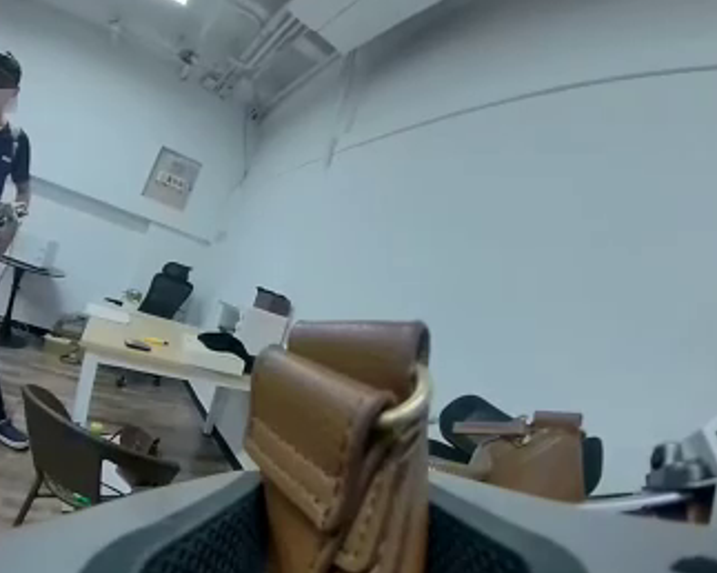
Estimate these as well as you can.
For the strap located at <340, 509> versus pixel <280, 141>, closer to the camera is the strap located at <340, 509>.
In camera coordinates, pixel <336, 294> has a depth of 1.69 m.
Along the camera's viewing axis, pixel <513, 189> is 1.14 m out.
The range from the camera to pixel <169, 420> is 2.20 m.
The distance between the lens and pixel <254, 245> is 2.71 m.
Pixel <198, 300> appears at a camera distance of 3.39 m.
